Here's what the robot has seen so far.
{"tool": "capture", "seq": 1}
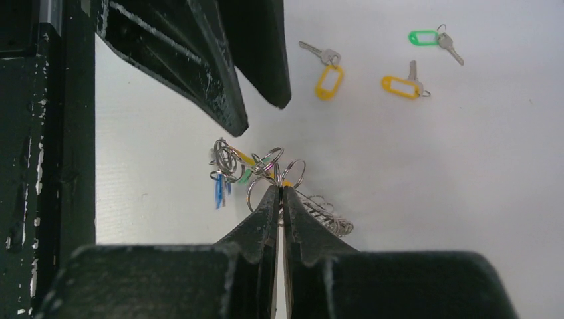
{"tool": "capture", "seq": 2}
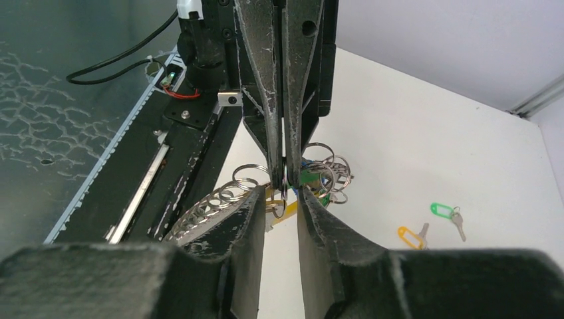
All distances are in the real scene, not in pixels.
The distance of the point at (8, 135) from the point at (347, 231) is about 20.1 inches.
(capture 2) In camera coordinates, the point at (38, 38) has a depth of 19.0 inches.
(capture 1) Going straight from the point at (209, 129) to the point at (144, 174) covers 2.9 inches.
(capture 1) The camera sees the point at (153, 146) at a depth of 10.6 inches.
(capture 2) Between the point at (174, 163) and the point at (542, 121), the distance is 34.1 inches.
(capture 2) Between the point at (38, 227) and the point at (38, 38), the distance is 13.3 inches.
